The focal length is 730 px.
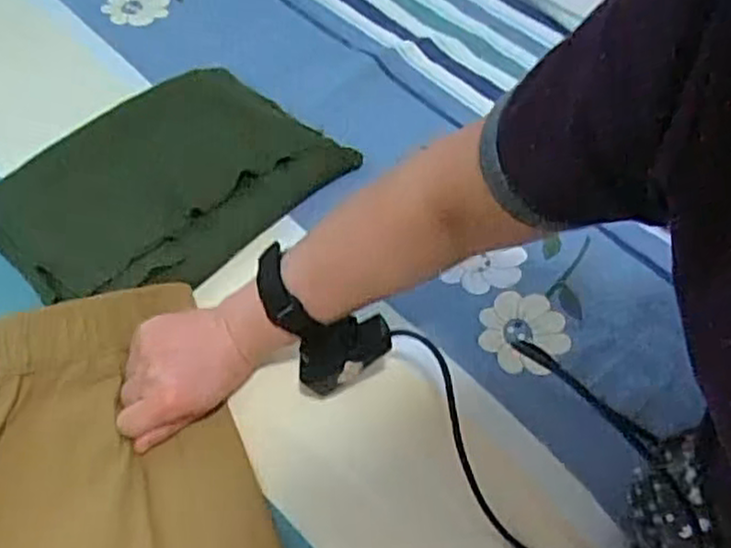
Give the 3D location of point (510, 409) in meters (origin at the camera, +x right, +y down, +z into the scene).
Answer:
(0.112, 0.105, 0.564)

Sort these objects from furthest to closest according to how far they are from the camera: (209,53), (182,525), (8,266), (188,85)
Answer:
(209,53)
(188,85)
(8,266)
(182,525)

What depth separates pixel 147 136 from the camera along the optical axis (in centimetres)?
69.1

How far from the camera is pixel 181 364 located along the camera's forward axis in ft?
1.682

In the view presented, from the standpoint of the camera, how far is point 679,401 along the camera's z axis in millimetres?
551

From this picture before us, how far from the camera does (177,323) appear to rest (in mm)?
531

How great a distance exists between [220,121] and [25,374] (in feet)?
1.029

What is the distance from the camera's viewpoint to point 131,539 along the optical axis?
0.485 m

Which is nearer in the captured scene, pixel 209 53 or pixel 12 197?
pixel 12 197

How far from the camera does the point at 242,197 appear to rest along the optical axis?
65.0cm

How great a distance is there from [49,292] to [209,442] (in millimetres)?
179

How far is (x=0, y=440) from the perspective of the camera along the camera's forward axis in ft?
1.592

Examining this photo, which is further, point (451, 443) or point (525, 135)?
point (451, 443)

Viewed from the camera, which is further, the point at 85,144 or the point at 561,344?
the point at 85,144

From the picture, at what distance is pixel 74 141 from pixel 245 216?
179 millimetres

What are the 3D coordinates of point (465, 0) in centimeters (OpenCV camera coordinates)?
(12.1, -33.1, 88.3)

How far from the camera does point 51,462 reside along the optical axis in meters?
0.492

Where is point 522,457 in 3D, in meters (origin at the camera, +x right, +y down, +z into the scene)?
(0.119, 0.139, 0.553)

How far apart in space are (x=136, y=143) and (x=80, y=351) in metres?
0.243

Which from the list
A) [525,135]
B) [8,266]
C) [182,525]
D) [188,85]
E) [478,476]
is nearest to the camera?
[525,135]

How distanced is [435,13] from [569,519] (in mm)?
597

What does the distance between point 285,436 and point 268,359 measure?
0.058m

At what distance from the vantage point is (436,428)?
533 millimetres
